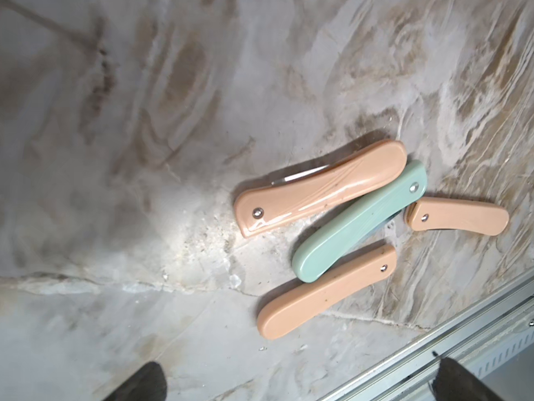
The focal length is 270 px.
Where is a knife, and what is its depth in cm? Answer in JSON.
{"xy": [306, 193], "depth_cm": 13.9}
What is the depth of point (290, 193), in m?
0.14
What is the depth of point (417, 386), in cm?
27.5
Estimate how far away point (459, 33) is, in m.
0.15
